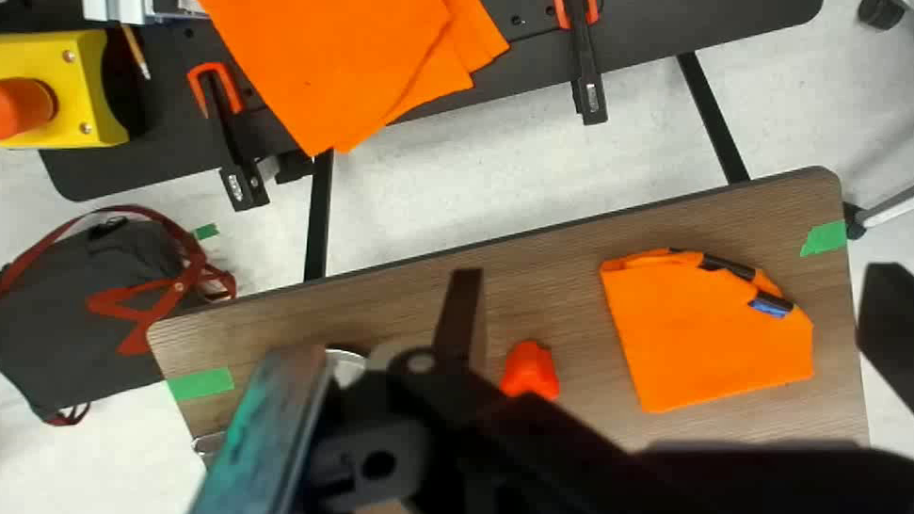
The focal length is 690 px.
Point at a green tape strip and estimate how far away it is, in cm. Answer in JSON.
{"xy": [210, 382], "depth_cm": 63.9}
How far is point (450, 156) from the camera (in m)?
1.356
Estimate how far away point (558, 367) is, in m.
0.634
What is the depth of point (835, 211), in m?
0.569
